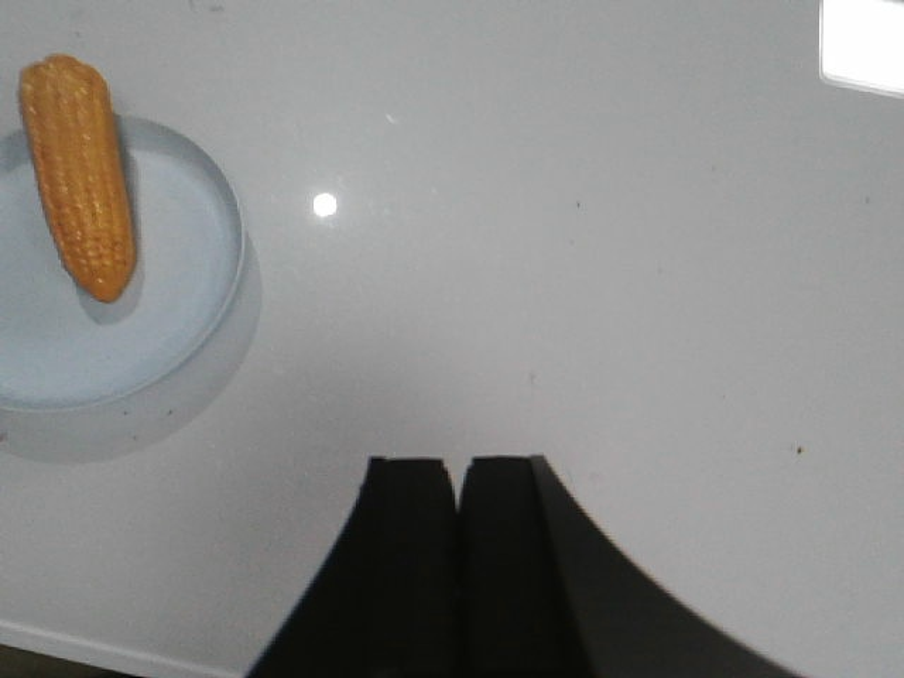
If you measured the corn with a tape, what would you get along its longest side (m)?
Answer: About 0.140 m.
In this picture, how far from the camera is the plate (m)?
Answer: About 0.405 m.
